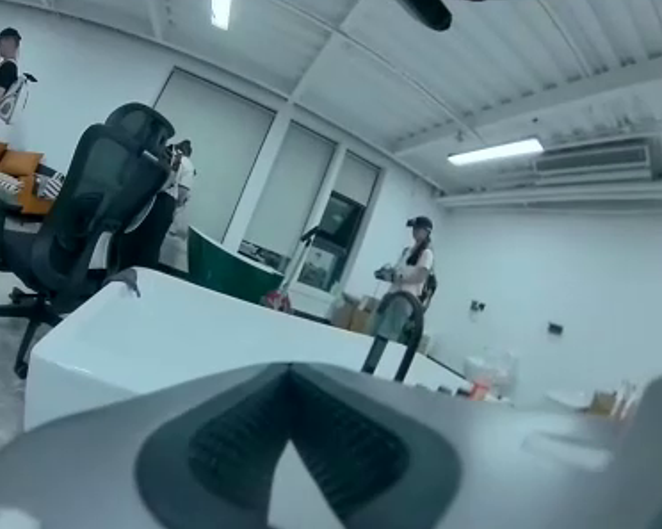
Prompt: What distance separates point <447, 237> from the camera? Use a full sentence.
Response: Point <447, 237> is at a depth of 170.3 in.

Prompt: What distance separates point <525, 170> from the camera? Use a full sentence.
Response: Point <525, 170> is at a depth of 118.7 in.

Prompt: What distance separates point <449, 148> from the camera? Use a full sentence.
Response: Point <449, 148> is at a depth of 126.4 in.

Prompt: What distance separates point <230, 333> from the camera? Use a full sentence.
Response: Point <230, 333> is at a depth of 31.0 in.

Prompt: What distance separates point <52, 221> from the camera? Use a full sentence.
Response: Point <52, 221> is at a depth of 23.3 in.

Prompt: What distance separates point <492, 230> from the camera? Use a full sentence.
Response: Point <492, 230> is at a depth of 144.7 in.

